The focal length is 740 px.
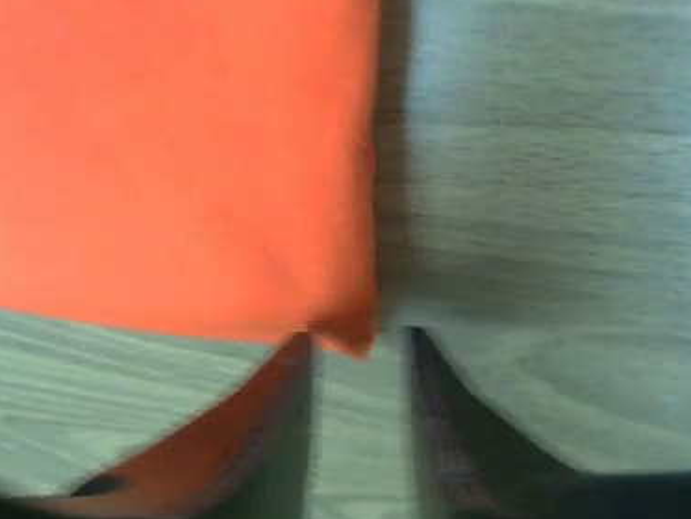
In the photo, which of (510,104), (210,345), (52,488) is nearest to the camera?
(510,104)

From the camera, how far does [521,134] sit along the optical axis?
0.128m

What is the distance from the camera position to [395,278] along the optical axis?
0.512 feet

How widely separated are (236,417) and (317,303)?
0.055 m

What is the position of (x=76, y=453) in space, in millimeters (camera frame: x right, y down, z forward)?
(-87, 63, 242)

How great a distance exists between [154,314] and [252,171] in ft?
0.145

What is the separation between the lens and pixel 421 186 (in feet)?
0.462

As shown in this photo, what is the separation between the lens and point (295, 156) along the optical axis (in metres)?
0.134

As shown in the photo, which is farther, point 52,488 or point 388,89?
point 52,488

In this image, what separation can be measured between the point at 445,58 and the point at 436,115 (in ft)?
0.036

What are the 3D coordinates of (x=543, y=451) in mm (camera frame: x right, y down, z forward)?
(23, 22, 85)

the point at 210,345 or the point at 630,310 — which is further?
the point at 210,345

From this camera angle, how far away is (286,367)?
0.120m

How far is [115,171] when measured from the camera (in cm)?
14.5

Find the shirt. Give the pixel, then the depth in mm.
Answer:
(86, 43), 133 mm

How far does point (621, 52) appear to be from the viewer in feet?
0.373

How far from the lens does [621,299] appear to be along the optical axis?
0.457ft

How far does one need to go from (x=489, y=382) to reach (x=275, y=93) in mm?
80
